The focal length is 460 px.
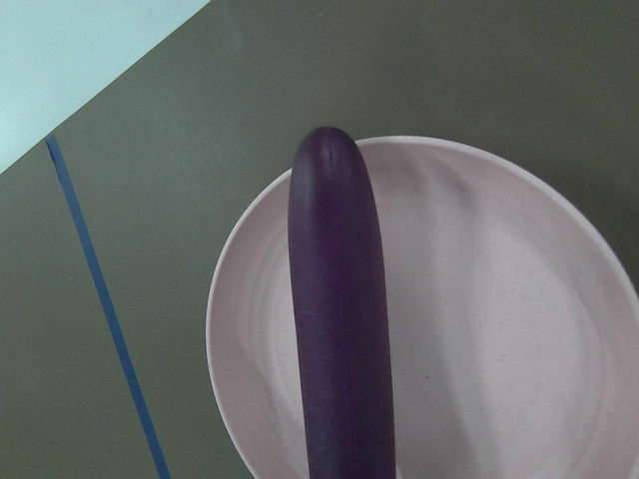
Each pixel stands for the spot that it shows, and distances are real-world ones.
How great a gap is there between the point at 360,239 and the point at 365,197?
1.8 cm

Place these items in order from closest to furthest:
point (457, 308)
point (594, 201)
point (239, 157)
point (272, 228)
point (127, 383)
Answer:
point (594, 201) < point (457, 308) < point (272, 228) < point (239, 157) < point (127, 383)

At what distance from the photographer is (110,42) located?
426 mm

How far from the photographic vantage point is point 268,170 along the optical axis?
260 millimetres

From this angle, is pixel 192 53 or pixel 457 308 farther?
pixel 192 53

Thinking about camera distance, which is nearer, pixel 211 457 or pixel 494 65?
pixel 494 65

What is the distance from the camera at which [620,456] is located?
0.178 metres

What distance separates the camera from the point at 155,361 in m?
0.312

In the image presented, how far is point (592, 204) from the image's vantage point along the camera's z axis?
193 mm

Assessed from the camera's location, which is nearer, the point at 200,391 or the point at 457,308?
the point at 457,308

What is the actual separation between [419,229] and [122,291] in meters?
0.213

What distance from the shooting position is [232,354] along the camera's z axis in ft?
0.840

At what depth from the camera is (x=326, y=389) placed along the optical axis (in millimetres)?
191

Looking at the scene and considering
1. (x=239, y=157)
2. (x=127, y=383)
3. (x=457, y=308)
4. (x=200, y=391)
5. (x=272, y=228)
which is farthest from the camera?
(x=127, y=383)

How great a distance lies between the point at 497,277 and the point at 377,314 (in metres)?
0.058

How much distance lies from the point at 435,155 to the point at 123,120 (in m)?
0.212

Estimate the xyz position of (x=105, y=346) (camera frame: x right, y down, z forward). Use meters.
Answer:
(-0.154, 0.076, 0.332)

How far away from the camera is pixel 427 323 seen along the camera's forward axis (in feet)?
0.727

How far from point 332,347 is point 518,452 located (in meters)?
0.101

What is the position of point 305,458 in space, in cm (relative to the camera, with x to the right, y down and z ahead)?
(-0.8, 11.9, 25.3)

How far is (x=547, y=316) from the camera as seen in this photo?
198 millimetres

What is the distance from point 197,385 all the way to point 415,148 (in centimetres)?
20.5

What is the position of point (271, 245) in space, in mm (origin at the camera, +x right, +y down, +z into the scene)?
(-26, 2, 245)
